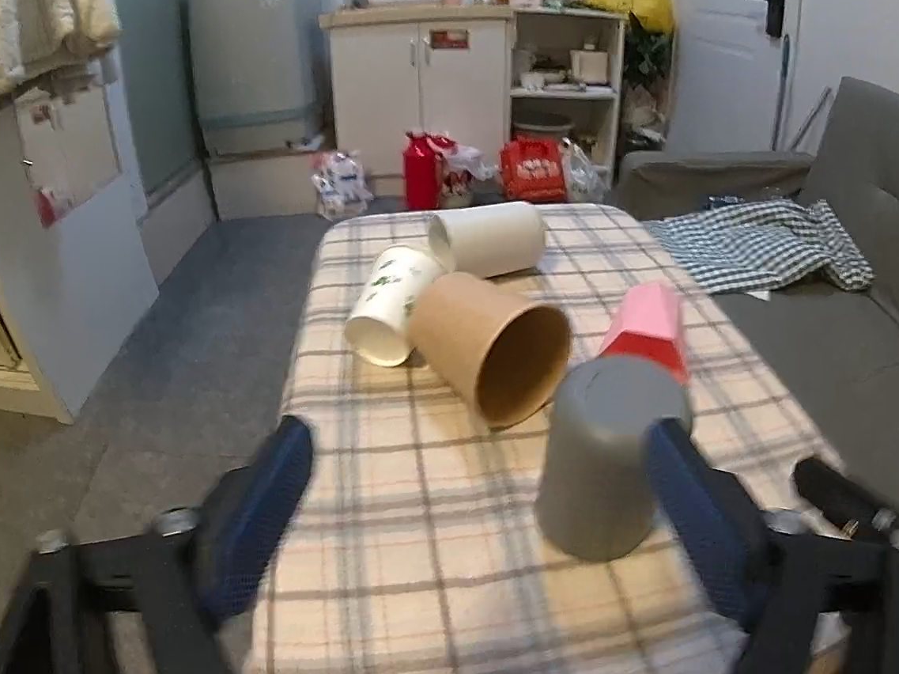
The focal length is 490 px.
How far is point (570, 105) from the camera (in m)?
2.06
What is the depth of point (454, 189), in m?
1.80
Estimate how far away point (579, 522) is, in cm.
22.2
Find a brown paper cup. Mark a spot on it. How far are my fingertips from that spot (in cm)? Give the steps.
Where the fingertips would meet: at (478, 419), depth: about 13.1 cm
Brown paper cup: at (512, 377), depth: about 35.9 cm
Ahead = object depth - fingertip depth = 35.9 - 13.1 = 22.8 cm
Right of the fingertips: about 2.5 cm
Down from the fingertips: about 2.9 cm
Total distance = sqrt(ahead^2 + right^2 + down^2) = sqrt(22.8^2 + 2.5^2 + 2.9^2) = 23.1 cm
